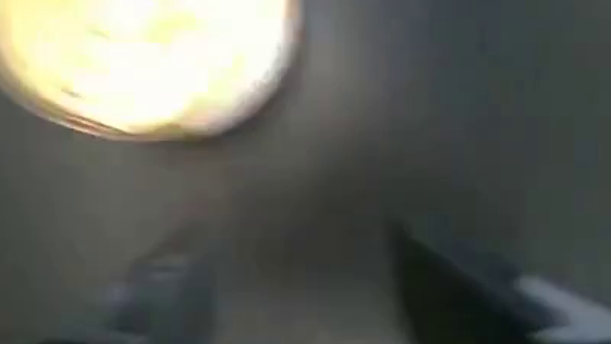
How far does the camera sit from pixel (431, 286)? 3.5 inches.
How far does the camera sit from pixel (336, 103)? 6.2 inches.
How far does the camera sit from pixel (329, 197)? 6.3 inches.
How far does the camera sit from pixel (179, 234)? 6.3 inches.
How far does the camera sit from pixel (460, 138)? 6.2 inches.
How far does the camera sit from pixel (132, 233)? 6.4 inches.
